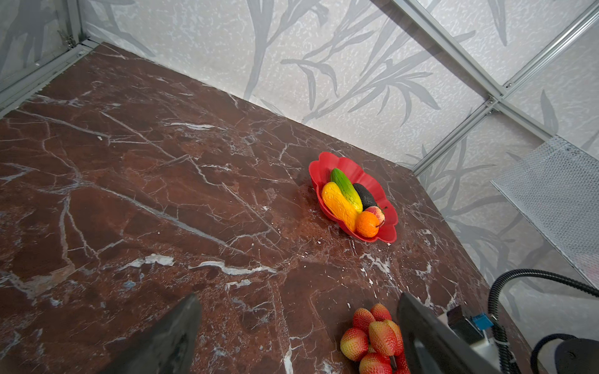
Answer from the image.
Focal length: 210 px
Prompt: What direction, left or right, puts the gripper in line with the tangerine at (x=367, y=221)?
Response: right

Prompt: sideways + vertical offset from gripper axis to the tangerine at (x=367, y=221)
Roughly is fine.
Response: It's 14 centimetres right and 16 centimetres down in the gripper's frame.

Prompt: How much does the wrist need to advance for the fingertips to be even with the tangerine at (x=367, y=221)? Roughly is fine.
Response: Around 29 centimetres to go.

